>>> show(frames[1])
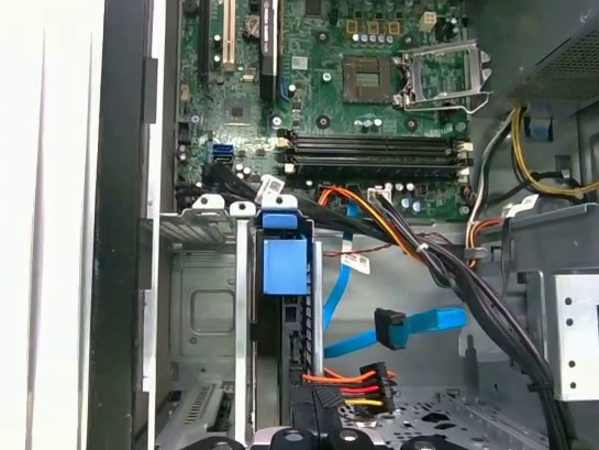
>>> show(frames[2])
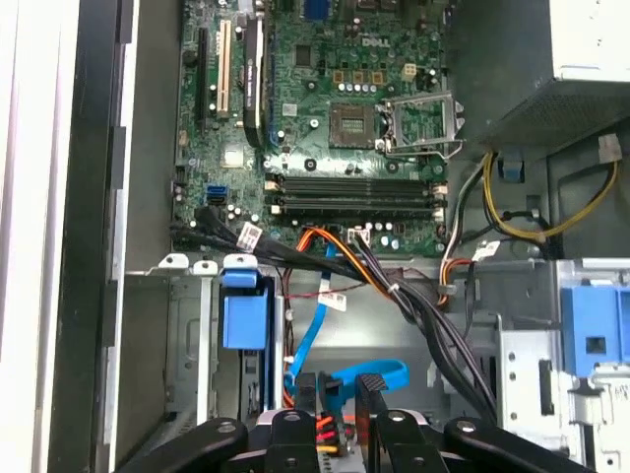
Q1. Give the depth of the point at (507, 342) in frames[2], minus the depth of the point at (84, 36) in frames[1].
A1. -0.176 metres

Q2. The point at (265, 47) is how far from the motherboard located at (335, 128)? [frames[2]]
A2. approximately 0.097 metres

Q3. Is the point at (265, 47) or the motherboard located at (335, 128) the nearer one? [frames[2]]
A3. the point at (265, 47)

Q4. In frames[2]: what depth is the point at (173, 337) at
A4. approximately 0.345 metres

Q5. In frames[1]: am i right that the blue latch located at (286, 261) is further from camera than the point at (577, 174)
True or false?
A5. false

